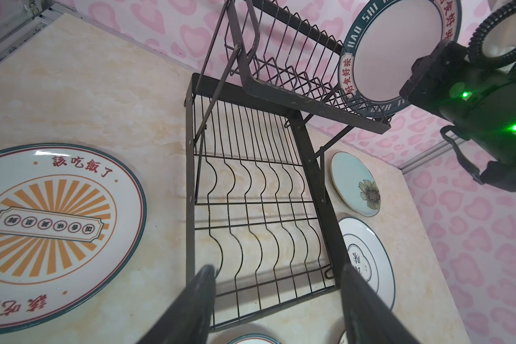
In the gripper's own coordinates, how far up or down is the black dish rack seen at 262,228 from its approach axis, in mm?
Down: 212 millimeters.
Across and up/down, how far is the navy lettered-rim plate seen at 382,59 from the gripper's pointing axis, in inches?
Right: 7.3 inches / up: 2.4 inches.
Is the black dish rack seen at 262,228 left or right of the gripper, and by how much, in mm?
Left: 29 millimeters.
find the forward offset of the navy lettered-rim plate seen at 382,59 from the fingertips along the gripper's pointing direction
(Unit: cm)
34.2 centimeters.
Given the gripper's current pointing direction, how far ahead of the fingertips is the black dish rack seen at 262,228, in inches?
9.6 inches.
